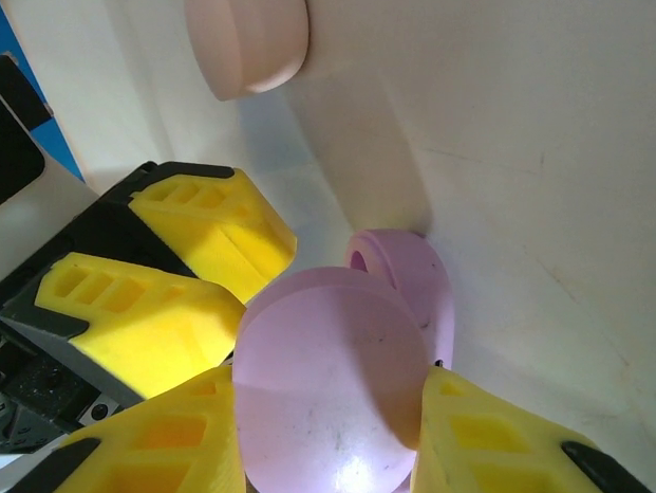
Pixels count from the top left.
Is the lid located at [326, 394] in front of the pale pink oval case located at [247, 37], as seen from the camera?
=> yes
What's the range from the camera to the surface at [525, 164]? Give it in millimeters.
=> 71 millimeters
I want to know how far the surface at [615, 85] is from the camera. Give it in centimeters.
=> 5.4 centimeters
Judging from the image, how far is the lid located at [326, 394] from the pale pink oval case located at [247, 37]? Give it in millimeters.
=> 92 millimeters
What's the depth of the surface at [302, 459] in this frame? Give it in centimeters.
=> 7.4 centimeters
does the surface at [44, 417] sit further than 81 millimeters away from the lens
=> yes
